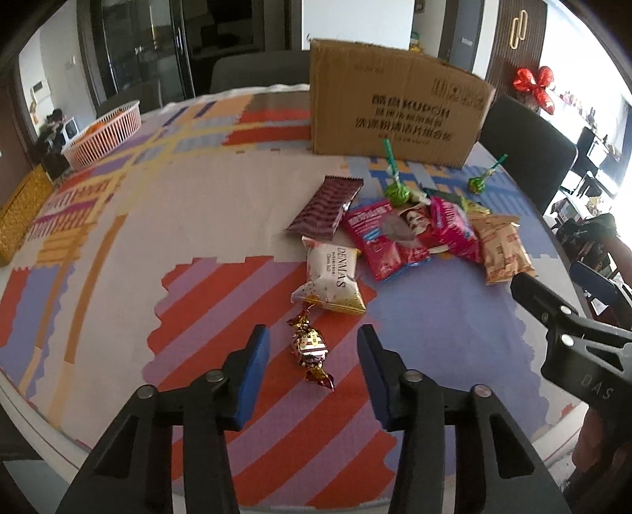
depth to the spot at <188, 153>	12.5 inches
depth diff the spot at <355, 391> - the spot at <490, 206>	-4.5 inches
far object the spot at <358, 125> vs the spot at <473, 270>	The spot at <358, 125>
